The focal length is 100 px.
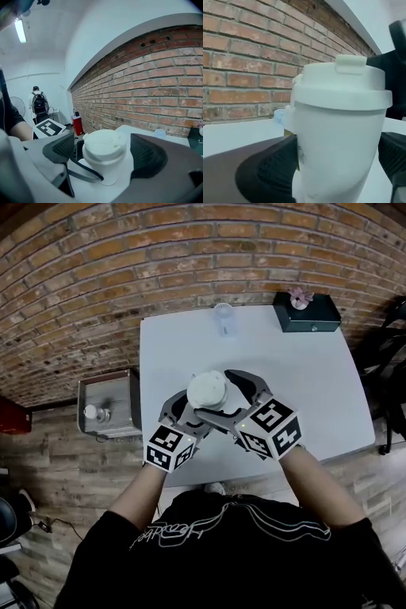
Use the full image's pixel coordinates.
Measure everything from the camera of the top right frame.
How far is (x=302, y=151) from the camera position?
0.084m

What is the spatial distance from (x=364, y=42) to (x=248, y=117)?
4.022 ft

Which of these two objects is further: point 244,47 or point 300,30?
point 300,30

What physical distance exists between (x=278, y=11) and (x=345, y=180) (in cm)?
56.3

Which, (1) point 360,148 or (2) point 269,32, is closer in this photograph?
(1) point 360,148

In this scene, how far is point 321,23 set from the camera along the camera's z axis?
1.666 feet

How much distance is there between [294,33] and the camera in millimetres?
440

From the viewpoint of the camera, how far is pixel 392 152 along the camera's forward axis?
0.055m

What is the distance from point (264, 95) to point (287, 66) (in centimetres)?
16.2

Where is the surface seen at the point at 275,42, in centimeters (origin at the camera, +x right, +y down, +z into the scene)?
(-13.4, -24.4, 40.7)

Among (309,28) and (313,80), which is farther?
(309,28)

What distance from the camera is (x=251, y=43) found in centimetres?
35.5

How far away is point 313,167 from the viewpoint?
0.261ft

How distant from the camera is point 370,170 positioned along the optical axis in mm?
173

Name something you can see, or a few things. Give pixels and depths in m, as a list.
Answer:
- bottle (337,164): 0.068 m

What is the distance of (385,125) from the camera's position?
0.382 meters

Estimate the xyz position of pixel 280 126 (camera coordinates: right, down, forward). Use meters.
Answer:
(-0.093, 0.094, 0.401)

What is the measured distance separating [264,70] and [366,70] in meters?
0.428
